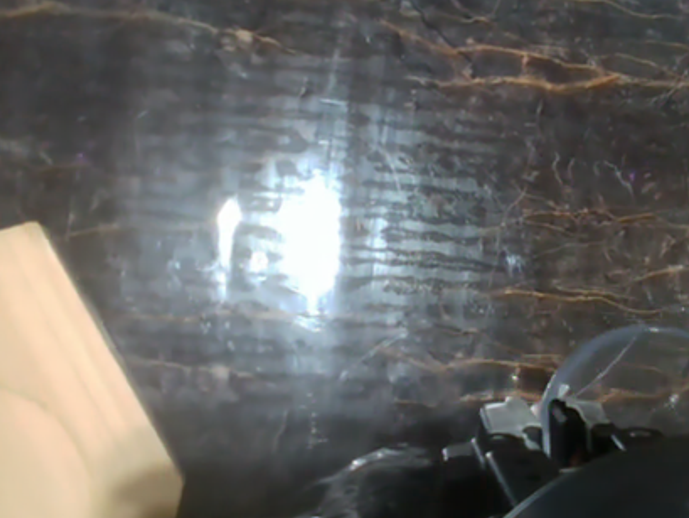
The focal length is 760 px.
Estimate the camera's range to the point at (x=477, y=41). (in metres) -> Approx. 0.356 metres
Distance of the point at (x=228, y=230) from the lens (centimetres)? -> Approx. 33.3 centimetres
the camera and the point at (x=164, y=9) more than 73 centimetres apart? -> No
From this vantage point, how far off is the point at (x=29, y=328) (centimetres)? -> Approx. 31.3 centimetres
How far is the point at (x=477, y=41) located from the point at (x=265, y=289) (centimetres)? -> Approx. 15.3 centimetres
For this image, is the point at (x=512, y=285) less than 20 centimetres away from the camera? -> No
